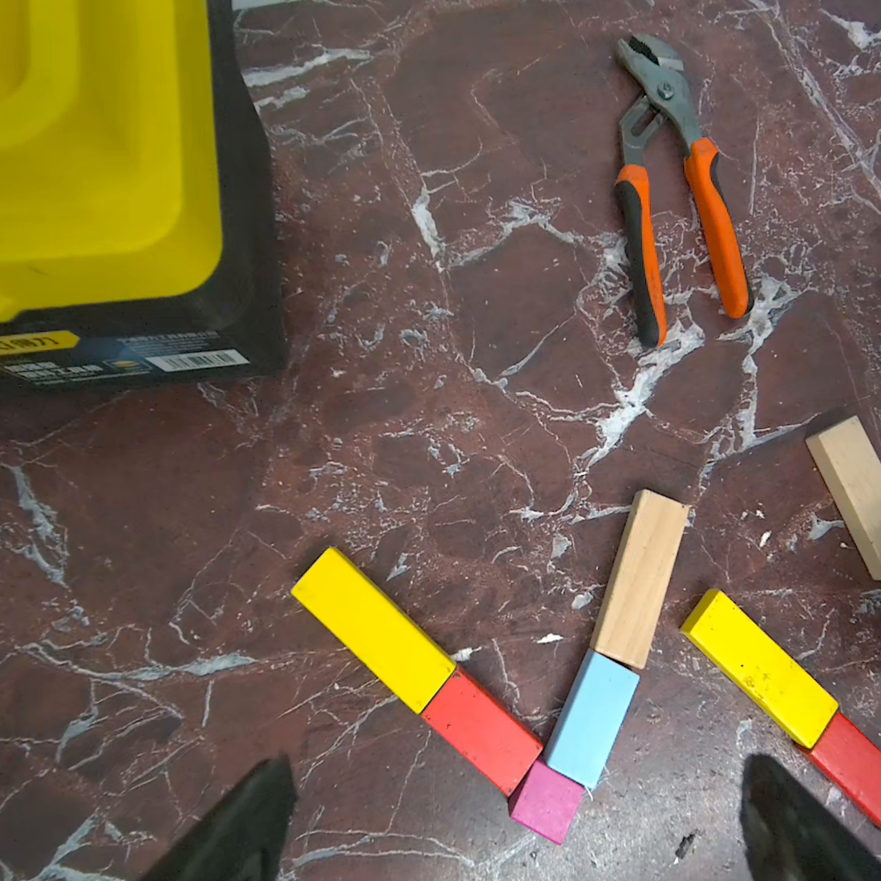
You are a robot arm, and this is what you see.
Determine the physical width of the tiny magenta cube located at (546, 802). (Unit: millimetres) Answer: 32 mm wide.
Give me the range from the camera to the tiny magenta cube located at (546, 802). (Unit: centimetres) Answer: The camera is 28.0 cm from the tiny magenta cube located at (546, 802).
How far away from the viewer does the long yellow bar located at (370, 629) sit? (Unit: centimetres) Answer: Roughly 28.3 cm.
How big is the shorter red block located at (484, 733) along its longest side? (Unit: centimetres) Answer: About 6.1 cm, I think.
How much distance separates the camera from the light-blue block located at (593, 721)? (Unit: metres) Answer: The depth is 0.289 m.
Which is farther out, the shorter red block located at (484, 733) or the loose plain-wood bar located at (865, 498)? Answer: The more distant is the loose plain-wood bar.
